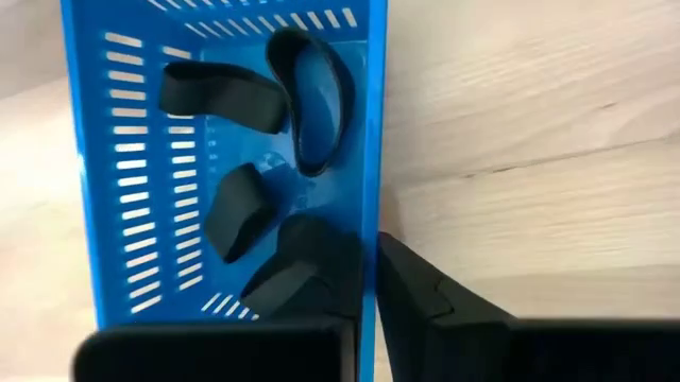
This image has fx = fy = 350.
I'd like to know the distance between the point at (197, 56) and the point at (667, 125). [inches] 7.7 in
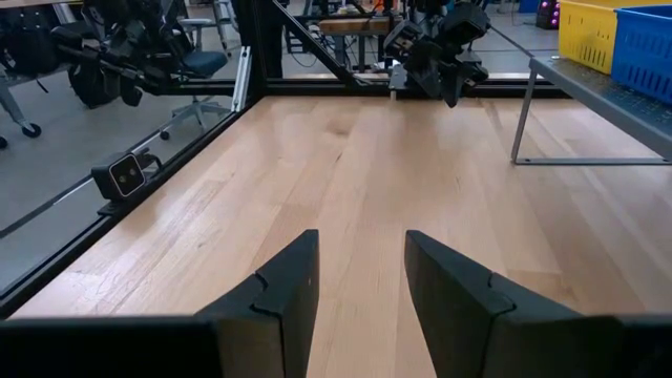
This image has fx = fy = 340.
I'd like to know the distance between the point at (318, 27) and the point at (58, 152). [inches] 82.5 in
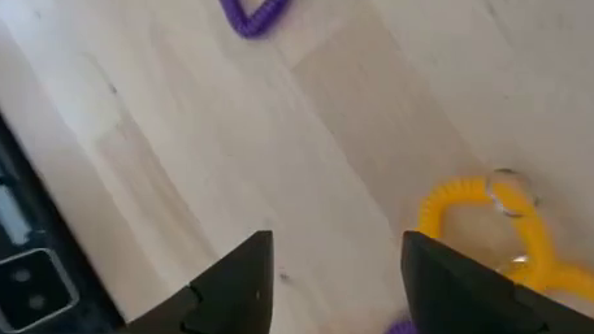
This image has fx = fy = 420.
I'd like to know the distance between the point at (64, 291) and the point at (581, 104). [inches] 11.4 in
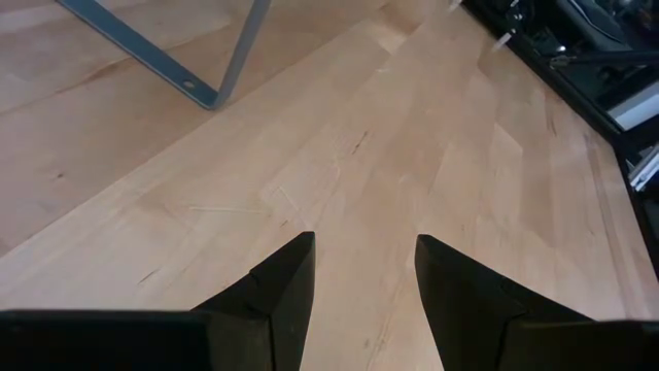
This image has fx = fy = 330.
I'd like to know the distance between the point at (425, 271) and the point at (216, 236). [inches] 3.8 in
